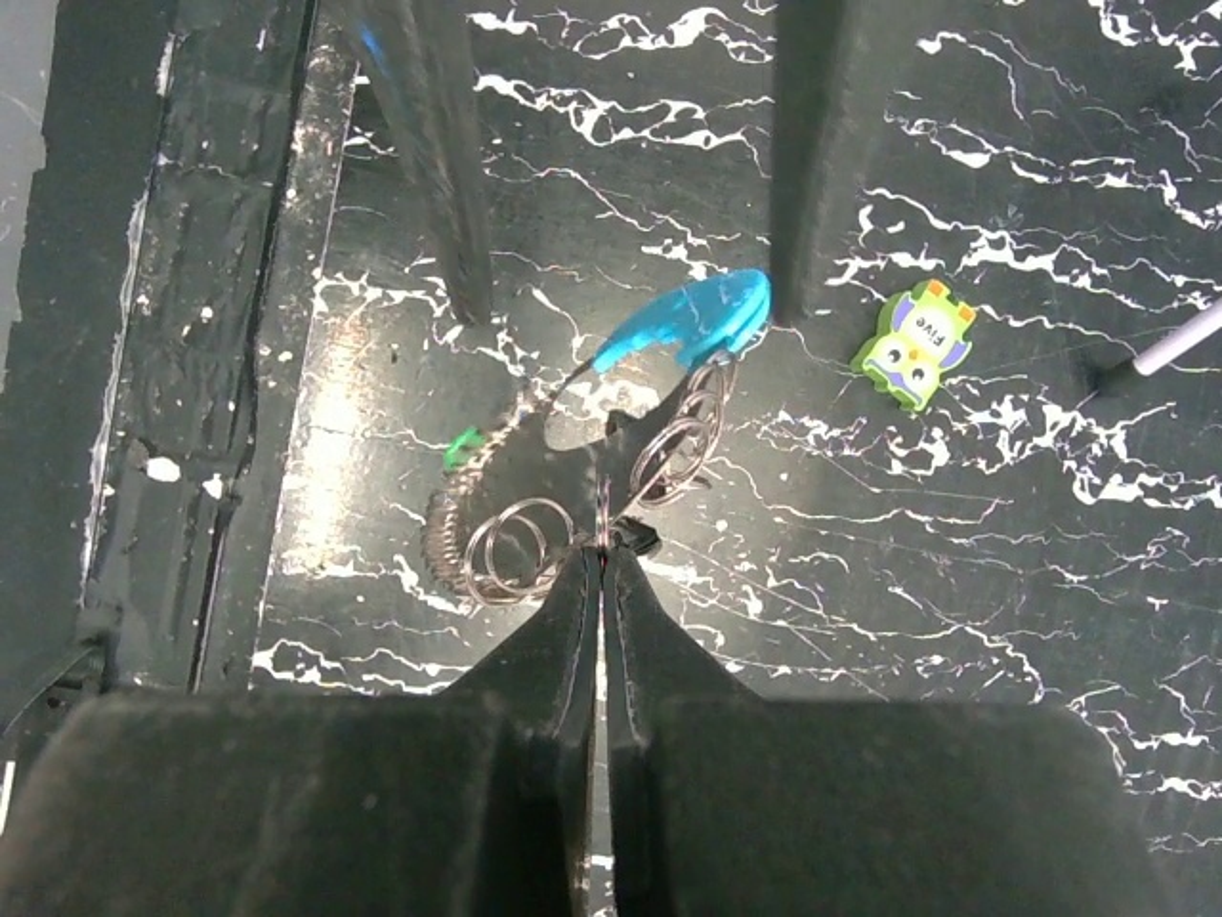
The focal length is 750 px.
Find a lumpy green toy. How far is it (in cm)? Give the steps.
Location: (919, 342)
Edges: (878, 390), (952, 297)
Apparent size = √((952 − 878)² + (390 − 297)²) = 119 px
Real size ≈ 7.0 cm
Distance from the camera = focal length × real size / apparent size = 750 × 7.0 / 119 = 44.1 cm
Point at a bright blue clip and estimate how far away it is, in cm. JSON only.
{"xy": [715, 314], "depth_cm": 18.8}
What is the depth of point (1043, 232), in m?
0.469
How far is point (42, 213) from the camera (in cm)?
39.4
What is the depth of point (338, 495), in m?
0.429
